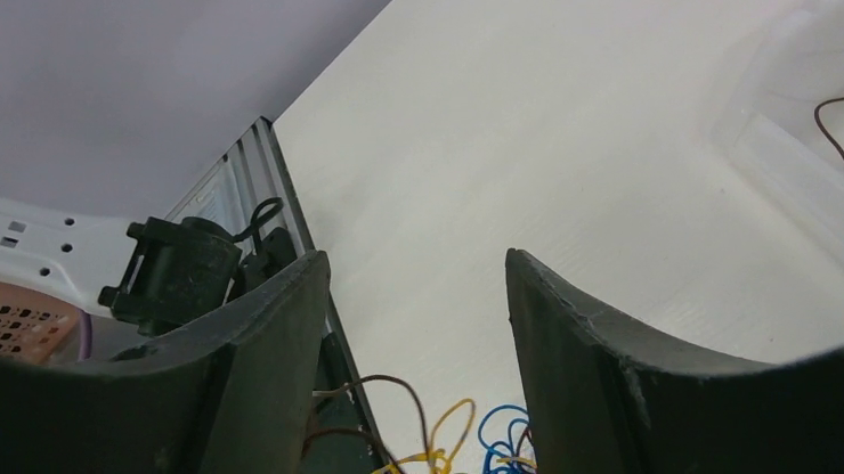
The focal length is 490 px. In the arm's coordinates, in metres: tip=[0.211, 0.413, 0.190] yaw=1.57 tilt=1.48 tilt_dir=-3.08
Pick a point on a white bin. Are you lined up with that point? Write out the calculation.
White bin: at (833, 51)
Going straight down, the gripper lands at: (599, 377)
Error right in the picture ≈ 0.151 m
Error up in the picture ≈ 0.117 m
Picture right, in the arm's axes = (cos(yaw), sin(yaw)) = (cos(1.57), sin(1.57)) = (0.001, 1.000)
Picture up, in the arm's axes = (-sin(yaw), cos(yaw)) = (-1.000, 0.001)
Move = error right × picture right + error up × picture up = 0.151 × (0.001, 1.000) + 0.117 × (-1.000, 0.001) = (-0.117, 0.151) m
Target = tip + move = (0.211, 0.413) + (-0.117, 0.151) = (0.094, 0.564) m
Distance to move = √((-0.117)² + 0.151²) = 0.191 m
Lined up (within 0.02 m)? 0.191 ≥ 0.02, so no
